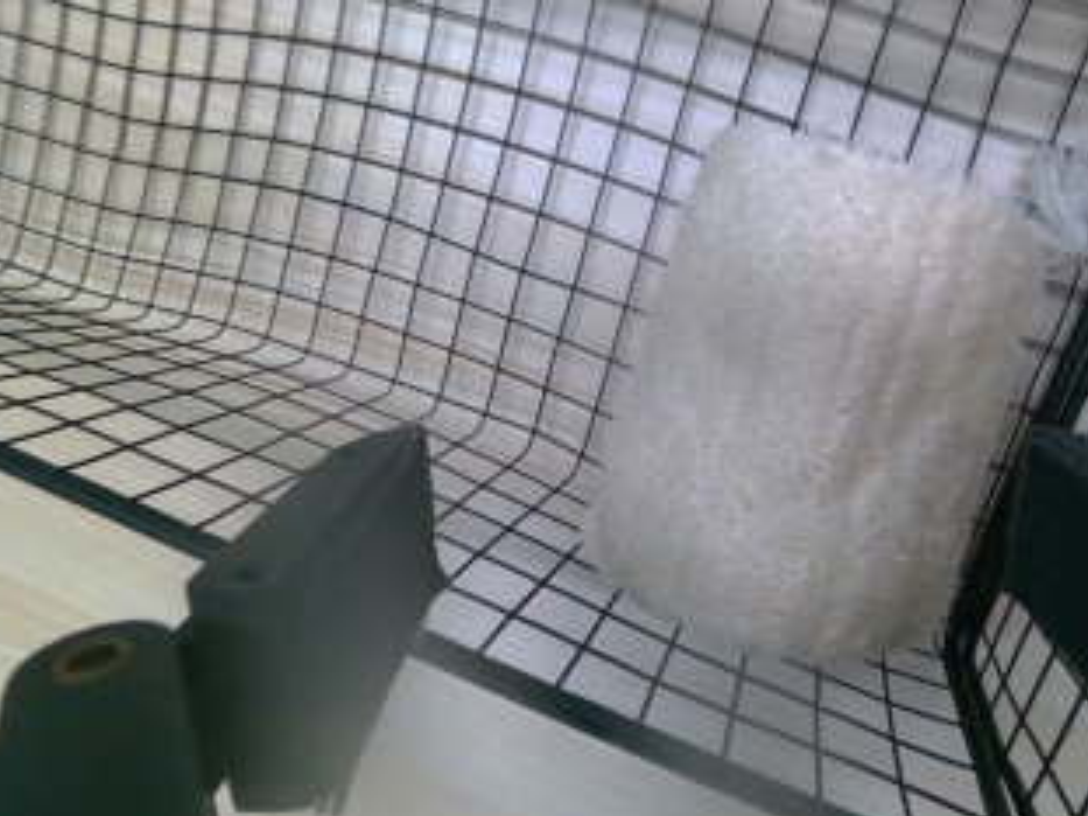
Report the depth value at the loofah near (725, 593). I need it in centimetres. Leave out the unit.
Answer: 11.3
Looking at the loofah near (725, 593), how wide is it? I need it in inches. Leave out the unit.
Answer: 2.5
